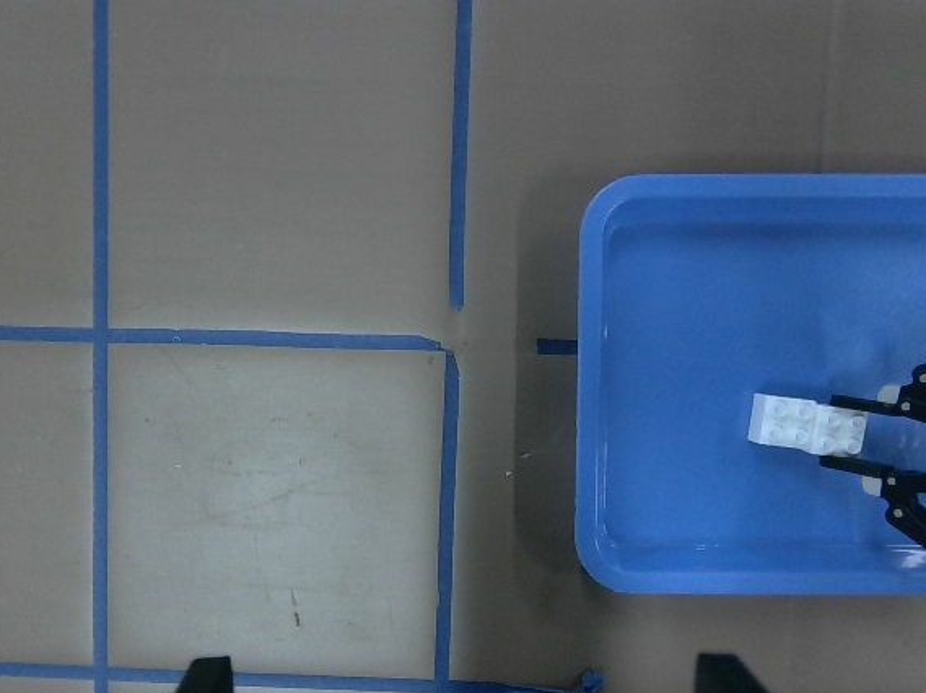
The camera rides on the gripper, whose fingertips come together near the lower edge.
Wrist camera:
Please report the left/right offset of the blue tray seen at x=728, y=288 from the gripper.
Right: 19.8 cm
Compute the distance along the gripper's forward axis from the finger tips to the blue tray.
34.7 cm
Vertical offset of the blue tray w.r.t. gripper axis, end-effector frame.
Up: 9.0 cm
